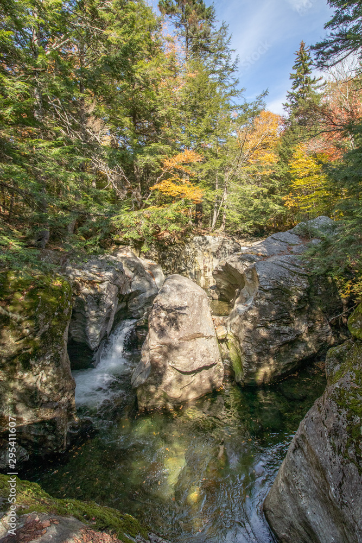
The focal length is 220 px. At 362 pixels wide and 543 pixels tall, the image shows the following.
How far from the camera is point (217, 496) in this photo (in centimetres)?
427

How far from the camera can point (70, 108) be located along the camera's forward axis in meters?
9.04

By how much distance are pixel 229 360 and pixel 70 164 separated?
8810 millimetres

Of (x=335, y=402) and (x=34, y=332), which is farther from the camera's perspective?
(x=34, y=332)

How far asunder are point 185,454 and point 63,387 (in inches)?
128

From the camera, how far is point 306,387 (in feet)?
22.6

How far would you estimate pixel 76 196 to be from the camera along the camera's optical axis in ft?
29.0

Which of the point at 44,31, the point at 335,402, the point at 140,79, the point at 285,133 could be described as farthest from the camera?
the point at 285,133

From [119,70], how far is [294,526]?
1400 centimetres

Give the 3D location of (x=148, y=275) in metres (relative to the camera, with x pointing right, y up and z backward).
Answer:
(-1.73, -0.22, -11.61)

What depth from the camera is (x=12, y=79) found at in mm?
5828

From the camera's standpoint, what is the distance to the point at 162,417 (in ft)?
20.1

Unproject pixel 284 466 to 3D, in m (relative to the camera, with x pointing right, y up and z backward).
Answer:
(1.65, -3.11, -3.48)

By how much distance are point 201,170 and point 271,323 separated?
40.6 feet

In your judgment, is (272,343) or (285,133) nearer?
(272,343)

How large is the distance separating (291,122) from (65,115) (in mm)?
18360

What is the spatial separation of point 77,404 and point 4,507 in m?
4.98

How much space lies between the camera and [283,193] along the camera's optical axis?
57.6 feet

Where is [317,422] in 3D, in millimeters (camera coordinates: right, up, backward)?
(1894, -2093, -3018)

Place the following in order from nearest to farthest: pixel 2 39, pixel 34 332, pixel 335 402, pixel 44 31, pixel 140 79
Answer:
pixel 335 402, pixel 34 332, pixel 2 39, pixel 44 31, pixel 140 79

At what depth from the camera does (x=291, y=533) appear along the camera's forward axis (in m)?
3.27

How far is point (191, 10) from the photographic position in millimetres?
16328

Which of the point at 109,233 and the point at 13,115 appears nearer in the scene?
the point at 13,115
